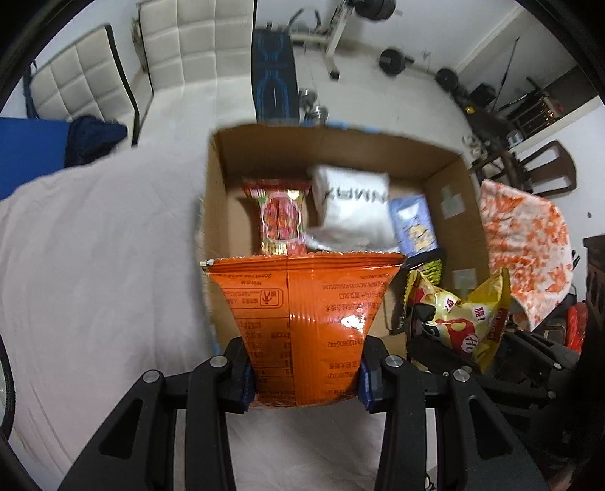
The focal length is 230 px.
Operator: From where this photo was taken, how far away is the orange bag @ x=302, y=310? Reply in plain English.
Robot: The estimated depth of the orange bag @ x=302, y=310 from the camera is 0.077 meters.
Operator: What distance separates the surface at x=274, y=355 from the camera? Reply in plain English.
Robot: From the viewpoint of this photo, the surface at x=274, y=355 is 0.076 meters away.
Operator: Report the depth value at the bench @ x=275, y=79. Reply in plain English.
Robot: Looking through the camera, the bench @ x=275, y=79 is about 1.027 meters away.
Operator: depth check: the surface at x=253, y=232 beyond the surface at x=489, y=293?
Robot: Yes
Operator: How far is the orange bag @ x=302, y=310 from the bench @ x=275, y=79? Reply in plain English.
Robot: The straight-line distance between the orange bag @ x=302, y=310 and the bench @ x=275, y=79 is 1.413 meters.
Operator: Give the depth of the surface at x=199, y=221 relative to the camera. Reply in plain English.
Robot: The camera sees the surface at x=199, y=221 at a depth of 0.276 meters.
